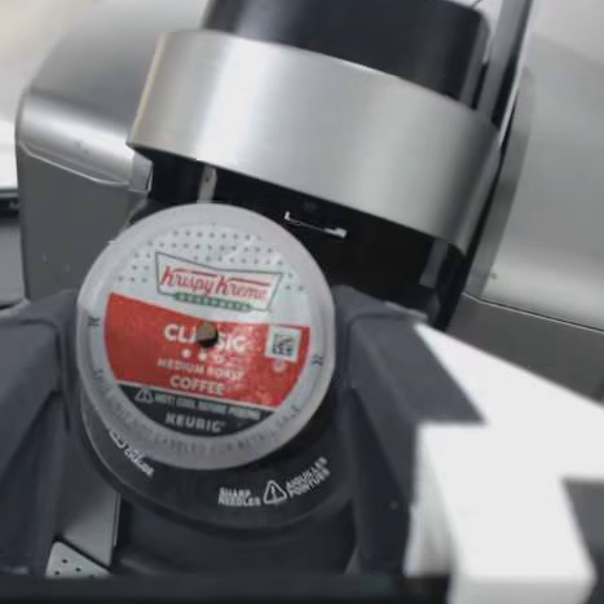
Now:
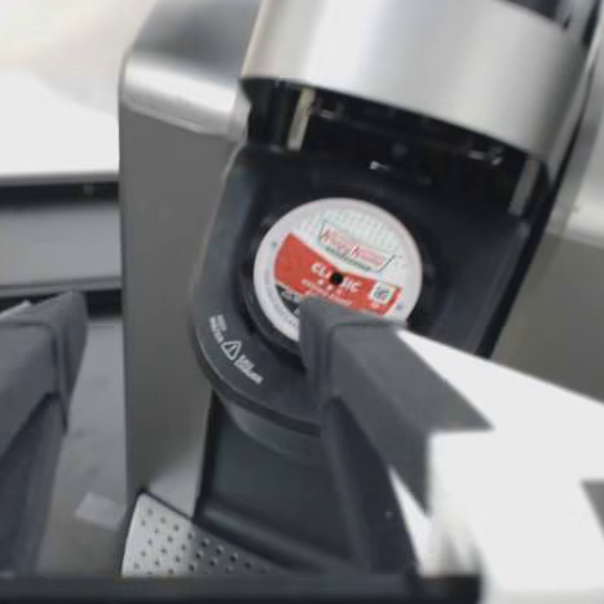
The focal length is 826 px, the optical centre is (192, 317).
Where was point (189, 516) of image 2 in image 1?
[105, 565]
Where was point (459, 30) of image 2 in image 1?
[358, 110]
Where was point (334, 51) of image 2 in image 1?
[224, 128]
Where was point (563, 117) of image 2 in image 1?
[472, 196]
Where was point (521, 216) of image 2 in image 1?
[434, 288]
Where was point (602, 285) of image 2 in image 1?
[518, 351]
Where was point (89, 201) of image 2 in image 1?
[13, 218]
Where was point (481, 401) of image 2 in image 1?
on the gripper
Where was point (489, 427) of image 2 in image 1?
on the gripper
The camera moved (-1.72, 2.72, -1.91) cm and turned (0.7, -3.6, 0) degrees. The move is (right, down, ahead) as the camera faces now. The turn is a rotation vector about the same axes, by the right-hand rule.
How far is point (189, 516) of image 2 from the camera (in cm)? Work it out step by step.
In image 1: (105, 565)
Lens distortion: small
Corrected for the turn = (105, 565) rotated by (-0.7, 3.6, 0) degrees = (157, 575)
Shift in y = 575 - 516 = 59 px
Pixels from centre = 575 - 317 = 258 px
Depth = (focal length · move down - pixels from centre · move ahead) / shift = (826 · 2.72 - 258 · (-1.91)) / 59 = (2246.72 - (-492.78)) / 59 = 2739.5 / 59 = 46.4 cm
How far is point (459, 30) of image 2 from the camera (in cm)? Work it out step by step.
In image 1: (358, 110)
Lens distortion: small
Corrected for the turn = (358, 110) rotated by (-0.7, 3.6, 0) degrees = (412, 118)
Shift in y = 118 - 30 = 88 px
Pixels from centre = 118 - 317 = -199 px
Depth = (focal length · move down - pixels from centre · move ahead) / shift = (826 · 2.72 - (-199) · (-1.91)) / 88 = (2246.72 - 380.09) / 88 = 1866.63 / 88 = 21.2 cm
